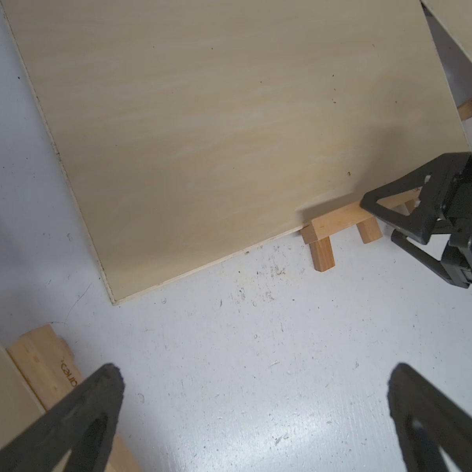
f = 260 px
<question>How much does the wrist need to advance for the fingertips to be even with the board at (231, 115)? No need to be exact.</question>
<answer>213 mm.</answer>
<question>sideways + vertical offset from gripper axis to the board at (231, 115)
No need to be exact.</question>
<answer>Left: 2 mm / up: 78 mm.</answer>
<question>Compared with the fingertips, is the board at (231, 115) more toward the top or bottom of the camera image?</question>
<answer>Top.</answer>
